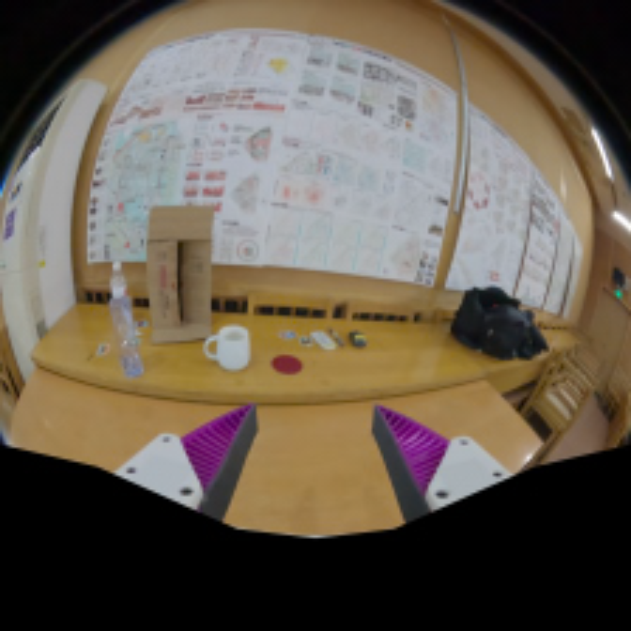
Prompt: I want to know how far the surface at (212, 277) is from the camera. In cm, please. Answer in a sentence.
Response: The distance from the camera to the surface at (212, 277) is 91.7 centimetres.

Prompt: From where this photo was taken, how far away is the white mug seen at (232, 347)? In cm, please. Answer in a sentence.
Response: Relative to the camera, the white mug seen at (232, 347) sits at a depth of 58.7 centimetres.

Prompt: Tell me the distance from the viewpoint to the surface at (342, 516). In cm, please. Answer in a sentence.
Response: Relative to the camera, the surface at (342, 516) sits at a depth of 34.1 centimetres.

Prompt: What distance separates the surface at (350, 316) from the camera? In cm, please. Answer in a sentence.
Response: Looking through the camera, the surface at (350, 316) is about 107.9 centimetres away.

Prompt: If you measured from the camera, how much farther would the surface at (516, 390) be than the surface at (364, 508)? In cm, please. Answer in a sentence.
Response: Measured from the camera, the surface at (516, 390) sits behind the surface at (364, 508) by 71.9 centimetres.

Prompt: How far does the camera sit from the surface at (300, 401)? In cm, please. Tell me briefly.
Response: The surface at (300, 401) is at a depth of 61.4 centimetres.

